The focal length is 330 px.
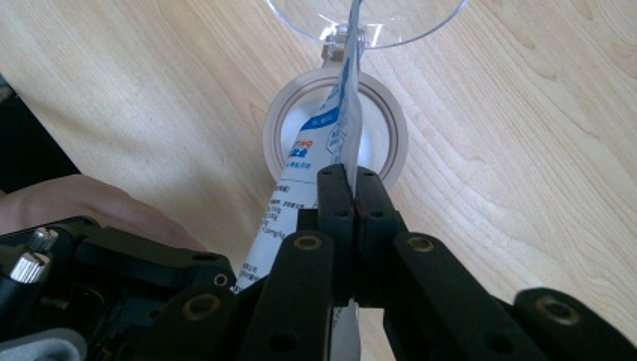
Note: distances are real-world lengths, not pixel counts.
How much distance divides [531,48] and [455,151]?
4.34 inches

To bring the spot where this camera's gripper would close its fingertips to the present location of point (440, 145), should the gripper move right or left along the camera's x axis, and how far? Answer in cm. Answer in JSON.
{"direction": "right", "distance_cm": 9.4}

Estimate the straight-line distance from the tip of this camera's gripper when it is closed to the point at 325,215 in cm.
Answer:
3.2

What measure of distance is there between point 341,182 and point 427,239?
0.036 meters

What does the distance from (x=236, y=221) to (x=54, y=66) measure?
186 mm

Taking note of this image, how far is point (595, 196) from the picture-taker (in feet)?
0.932

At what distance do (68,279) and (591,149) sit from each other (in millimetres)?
371

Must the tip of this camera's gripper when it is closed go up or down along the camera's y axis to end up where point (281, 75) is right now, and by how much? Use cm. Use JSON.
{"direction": "up", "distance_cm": 9.1}

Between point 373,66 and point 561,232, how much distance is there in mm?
217

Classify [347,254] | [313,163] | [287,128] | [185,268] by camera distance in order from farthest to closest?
[287,128] → [313,163] → [185,268] → [347,254]

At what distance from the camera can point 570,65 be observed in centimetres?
28.0

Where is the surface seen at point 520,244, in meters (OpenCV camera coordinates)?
(0.175, 0.055, 0.280)

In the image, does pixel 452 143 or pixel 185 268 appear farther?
pixel 452 143

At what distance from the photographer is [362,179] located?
10.7 cm

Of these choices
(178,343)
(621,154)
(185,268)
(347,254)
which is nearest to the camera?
(178,343)

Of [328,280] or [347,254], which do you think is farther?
[347,254]

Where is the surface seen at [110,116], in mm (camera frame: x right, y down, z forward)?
(-164, -50, 256)

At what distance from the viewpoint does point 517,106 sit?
0.278m

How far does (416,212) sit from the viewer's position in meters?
0.274

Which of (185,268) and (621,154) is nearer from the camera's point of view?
(185,268)

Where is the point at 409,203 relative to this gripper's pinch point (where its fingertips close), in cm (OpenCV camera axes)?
(6.8, 1.3, 16.1)

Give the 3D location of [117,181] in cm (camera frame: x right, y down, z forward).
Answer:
(-15.8, 0.1, 25.7)

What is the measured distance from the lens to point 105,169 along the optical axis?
25.6 centimetres

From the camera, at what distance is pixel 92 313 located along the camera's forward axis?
0.109 metres

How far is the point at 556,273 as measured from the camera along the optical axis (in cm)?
28.3

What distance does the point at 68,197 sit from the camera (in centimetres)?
14.9

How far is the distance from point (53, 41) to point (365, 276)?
30.6 cm
